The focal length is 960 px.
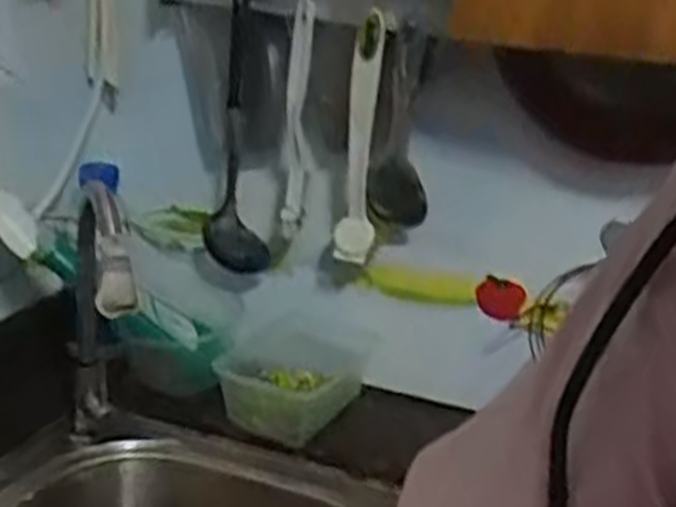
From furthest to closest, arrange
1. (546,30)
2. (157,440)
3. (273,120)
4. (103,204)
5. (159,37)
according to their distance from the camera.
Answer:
1. (159,37)
2. (273,120)
3. (157,440)
4. (103,204)
5. (546,30)

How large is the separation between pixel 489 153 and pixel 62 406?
1.994ft

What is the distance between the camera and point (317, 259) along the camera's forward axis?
46.73 inches

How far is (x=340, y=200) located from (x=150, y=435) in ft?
1.22

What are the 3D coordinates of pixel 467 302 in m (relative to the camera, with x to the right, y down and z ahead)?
(0.156, 0.060, 1.155)

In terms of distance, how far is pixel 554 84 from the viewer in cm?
81.0

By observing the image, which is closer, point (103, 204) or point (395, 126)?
point (103, 204)

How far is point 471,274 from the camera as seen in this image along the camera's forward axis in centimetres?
114.4

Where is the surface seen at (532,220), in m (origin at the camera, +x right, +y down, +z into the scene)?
(0.232, -0.040, 1.142)

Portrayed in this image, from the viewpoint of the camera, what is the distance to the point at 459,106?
3.505 feet

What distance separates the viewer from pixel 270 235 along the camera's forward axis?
114.9 cm

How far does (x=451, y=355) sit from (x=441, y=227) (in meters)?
0.15

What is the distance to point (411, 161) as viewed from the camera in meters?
1.06

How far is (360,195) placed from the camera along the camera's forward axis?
1069mm

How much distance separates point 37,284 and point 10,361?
9.4 centimetres

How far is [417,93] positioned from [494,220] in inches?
7.26

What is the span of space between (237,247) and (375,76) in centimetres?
26.5

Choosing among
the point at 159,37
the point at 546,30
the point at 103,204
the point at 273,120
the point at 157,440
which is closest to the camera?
the point at 546,30

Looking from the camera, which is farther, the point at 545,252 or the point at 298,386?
the point at 545,252

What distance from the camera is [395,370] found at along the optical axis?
1.07 m

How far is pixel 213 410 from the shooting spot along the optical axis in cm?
107.5

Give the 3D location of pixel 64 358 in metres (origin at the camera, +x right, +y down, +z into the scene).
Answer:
(-0.338, 0.130, 1.188)

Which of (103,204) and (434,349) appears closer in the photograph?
(103,204)
